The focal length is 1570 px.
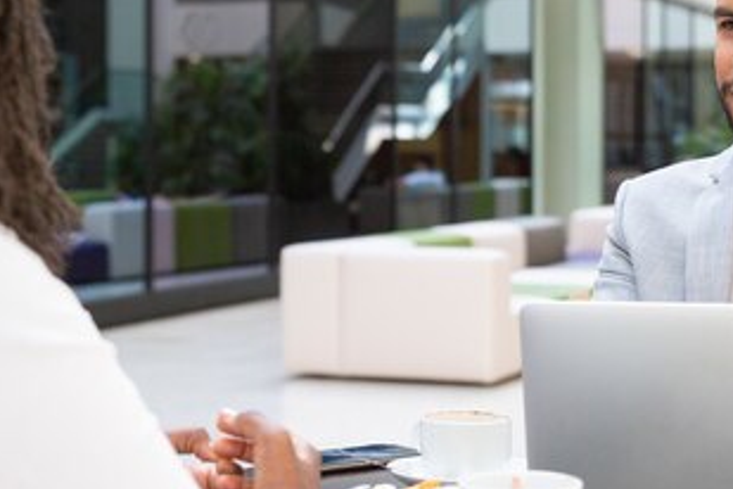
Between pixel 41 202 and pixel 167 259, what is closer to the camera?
pixel 41 202

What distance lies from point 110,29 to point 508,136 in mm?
6900

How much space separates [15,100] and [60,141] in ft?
26.1

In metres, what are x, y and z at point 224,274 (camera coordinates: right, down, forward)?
(-0.97, 0.20, 10.74)

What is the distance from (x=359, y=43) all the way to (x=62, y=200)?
11525 mm

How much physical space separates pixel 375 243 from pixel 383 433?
2524 millimetres

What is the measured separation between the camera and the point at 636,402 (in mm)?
1473

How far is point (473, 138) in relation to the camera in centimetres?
1466

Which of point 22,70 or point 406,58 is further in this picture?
point 406,58

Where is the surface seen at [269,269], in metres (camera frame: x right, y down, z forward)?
(-0.70, 0.18, 11.32)

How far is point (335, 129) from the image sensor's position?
39.9 ft

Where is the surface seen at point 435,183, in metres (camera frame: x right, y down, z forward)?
(0.60, -0.53, 13.80)

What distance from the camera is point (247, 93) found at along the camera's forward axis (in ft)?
35.7

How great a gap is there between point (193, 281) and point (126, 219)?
98 cm

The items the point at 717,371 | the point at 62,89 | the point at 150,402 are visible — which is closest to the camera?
the point at 717,371

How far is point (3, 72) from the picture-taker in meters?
1.01

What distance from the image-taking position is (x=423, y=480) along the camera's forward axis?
5.90 ft

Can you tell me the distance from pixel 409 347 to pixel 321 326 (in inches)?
17.8

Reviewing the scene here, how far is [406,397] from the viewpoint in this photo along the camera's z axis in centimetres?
724

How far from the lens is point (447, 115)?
1409cm

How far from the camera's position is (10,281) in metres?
0.93

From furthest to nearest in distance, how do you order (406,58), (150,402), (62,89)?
(406,58), (62,89), (150,402)

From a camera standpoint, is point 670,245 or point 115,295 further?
point 115,295
